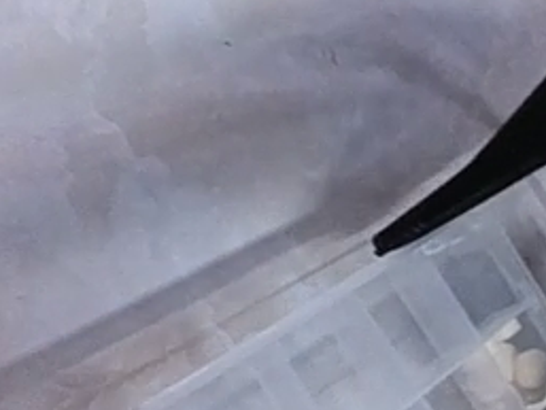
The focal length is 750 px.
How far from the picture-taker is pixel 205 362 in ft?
0.643

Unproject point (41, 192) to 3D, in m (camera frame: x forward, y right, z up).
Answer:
(0.191, -0.061, 0.002)

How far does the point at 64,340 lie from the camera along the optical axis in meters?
0.183

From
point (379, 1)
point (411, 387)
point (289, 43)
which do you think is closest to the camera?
point (411, 387)

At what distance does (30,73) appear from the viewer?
0.198 meters

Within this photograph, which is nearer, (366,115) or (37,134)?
(37,134)

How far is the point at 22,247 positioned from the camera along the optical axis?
0.608ft

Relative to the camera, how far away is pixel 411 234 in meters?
0.195

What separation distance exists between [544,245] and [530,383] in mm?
78

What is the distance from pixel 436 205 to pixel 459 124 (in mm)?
75

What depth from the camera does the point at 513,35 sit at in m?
0.283

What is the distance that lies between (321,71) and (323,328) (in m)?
0.092

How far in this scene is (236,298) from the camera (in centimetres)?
20.5

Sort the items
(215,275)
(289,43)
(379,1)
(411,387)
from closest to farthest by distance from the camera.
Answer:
(411,387), (215,275), (289,43), (379,1)

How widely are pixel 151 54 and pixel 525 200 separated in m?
0.140

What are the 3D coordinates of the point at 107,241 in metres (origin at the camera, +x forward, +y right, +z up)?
(0.195, -0.043, -0.010)

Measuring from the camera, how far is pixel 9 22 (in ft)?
0.653

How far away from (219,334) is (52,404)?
4.9 centimetres

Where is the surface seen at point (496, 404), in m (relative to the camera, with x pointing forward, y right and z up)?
(0.187, 0.056, -0.054)

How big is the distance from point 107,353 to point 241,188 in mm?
61

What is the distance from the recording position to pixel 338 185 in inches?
9.02

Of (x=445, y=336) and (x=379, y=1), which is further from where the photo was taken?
(x=379, y=1)
